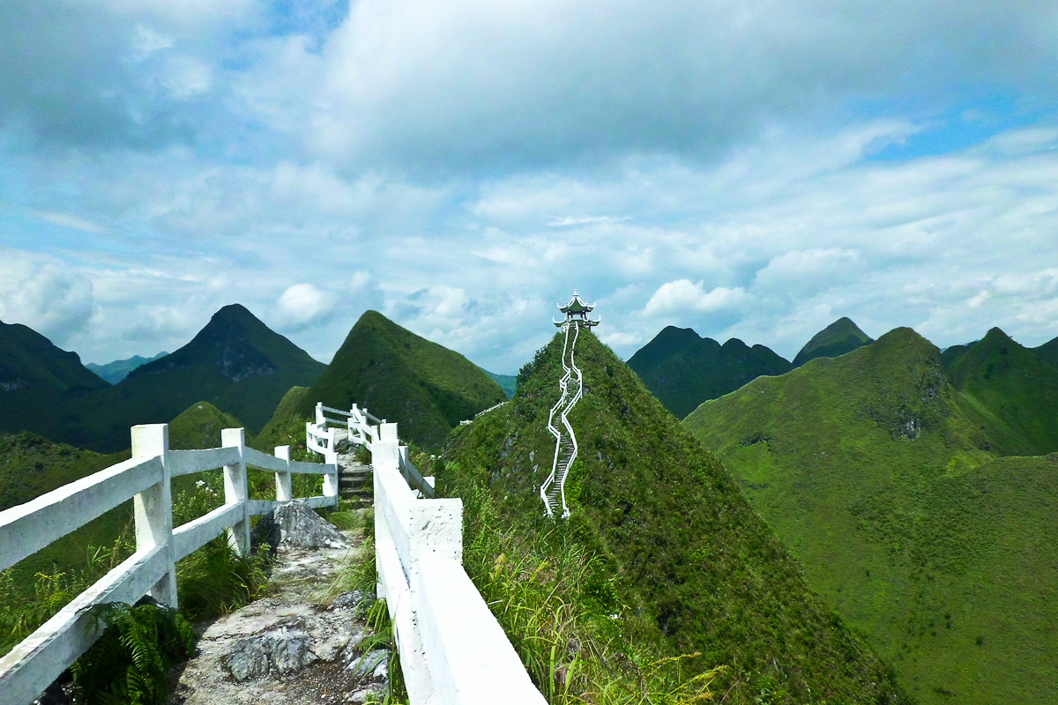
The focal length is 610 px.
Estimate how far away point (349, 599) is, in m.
4.512
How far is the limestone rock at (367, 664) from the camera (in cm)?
334.8
